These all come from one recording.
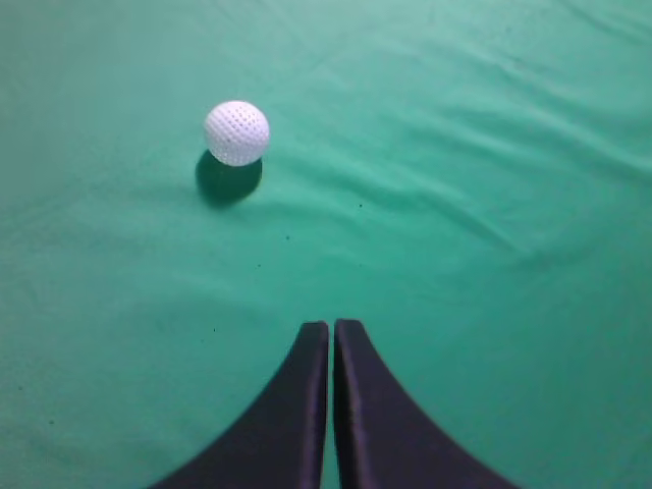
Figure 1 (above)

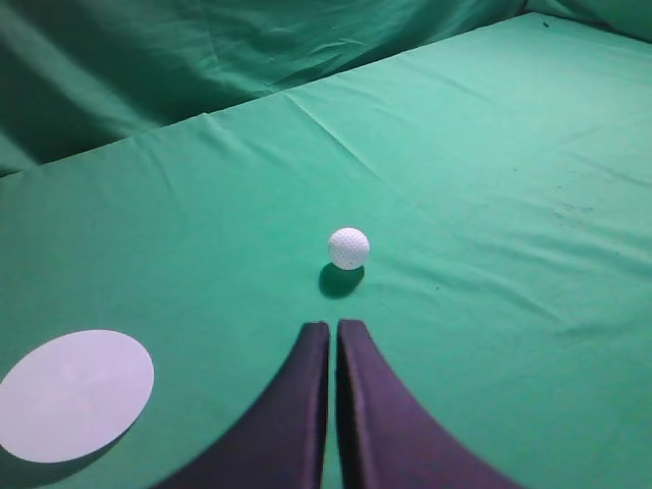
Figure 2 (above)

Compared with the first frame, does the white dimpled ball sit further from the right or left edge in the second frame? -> left
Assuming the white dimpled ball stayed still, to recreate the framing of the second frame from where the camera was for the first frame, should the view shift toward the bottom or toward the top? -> toward the top
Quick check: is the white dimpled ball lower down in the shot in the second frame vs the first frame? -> yes
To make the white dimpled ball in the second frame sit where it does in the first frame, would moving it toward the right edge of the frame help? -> no
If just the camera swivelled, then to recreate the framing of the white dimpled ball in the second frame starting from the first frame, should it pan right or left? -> left
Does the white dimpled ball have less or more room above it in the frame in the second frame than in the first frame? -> more
